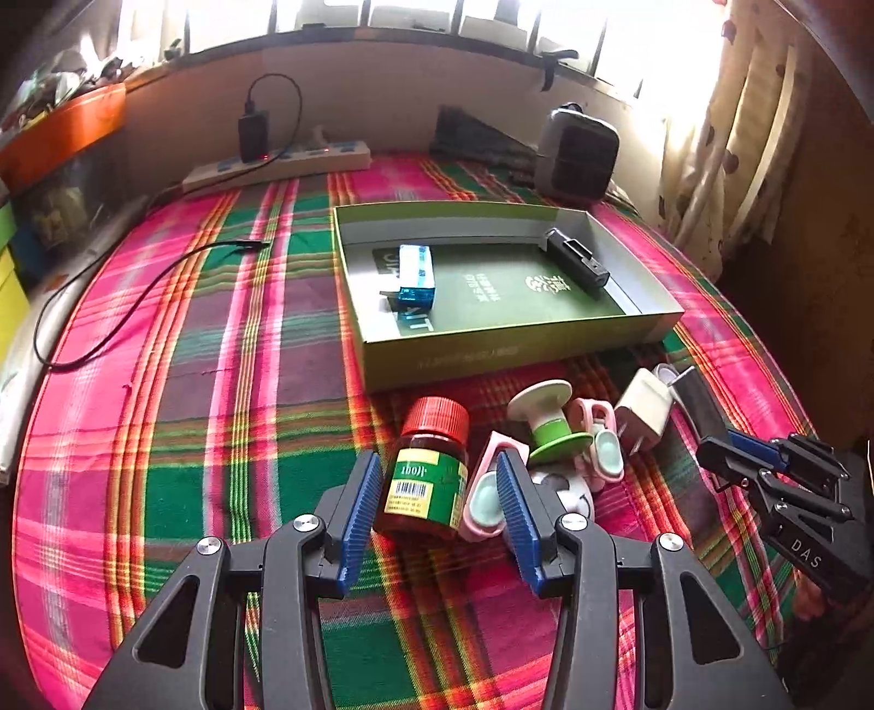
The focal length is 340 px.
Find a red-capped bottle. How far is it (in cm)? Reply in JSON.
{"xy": [426, 474], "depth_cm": 11.3}
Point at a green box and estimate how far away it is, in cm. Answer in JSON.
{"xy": [505, 309], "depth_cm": 22.1}
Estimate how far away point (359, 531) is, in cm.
8.2
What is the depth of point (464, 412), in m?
0.138
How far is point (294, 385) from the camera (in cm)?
16.4
